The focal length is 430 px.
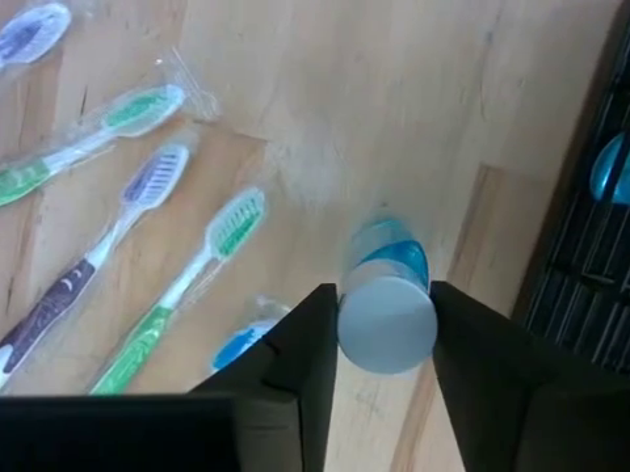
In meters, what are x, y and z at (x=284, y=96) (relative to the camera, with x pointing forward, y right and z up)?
(0.176, -0.012, 0.057)

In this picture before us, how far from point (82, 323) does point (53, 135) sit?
8.3 centimetres

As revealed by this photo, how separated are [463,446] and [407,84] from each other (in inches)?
5.36

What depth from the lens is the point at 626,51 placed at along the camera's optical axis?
0.150 m

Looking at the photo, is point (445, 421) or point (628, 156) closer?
point (628, 156)

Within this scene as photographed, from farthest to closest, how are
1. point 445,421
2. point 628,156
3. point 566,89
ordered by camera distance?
point 445,421 → point 566,89 → point 628,156

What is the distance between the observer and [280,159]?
18.0 cm

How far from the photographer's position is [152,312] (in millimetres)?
196

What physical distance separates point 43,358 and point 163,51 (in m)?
0.148

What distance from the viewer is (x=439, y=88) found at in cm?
17.0

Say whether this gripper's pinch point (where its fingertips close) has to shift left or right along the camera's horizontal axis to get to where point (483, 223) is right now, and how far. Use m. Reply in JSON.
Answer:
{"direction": "right", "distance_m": 0.052}

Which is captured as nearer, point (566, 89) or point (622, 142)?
point (622, 142)

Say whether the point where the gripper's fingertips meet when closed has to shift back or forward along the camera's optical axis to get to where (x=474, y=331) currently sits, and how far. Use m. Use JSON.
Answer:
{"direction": "back", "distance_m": 0.033}

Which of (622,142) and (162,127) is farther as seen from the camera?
(162,127)

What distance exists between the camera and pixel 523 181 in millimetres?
172

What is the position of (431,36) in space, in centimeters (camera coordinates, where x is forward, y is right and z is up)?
(16.7, 4.7, 8.0)

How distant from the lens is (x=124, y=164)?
18.6cm

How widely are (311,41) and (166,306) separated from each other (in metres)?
0.129

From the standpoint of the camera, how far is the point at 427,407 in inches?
7.54

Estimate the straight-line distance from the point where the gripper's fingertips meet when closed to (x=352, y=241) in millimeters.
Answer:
76

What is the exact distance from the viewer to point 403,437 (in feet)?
0.643

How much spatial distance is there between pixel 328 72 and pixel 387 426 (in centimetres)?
15.9

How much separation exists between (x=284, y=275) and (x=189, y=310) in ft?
0.149

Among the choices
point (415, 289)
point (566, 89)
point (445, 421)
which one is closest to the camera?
point (415, 289)

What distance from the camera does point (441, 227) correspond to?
0.178 m

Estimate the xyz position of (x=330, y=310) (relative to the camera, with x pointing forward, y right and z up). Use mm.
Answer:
(90, 3, -15)

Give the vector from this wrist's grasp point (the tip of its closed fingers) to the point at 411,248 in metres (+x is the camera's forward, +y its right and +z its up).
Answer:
(0.013, 0.008, 0.014)
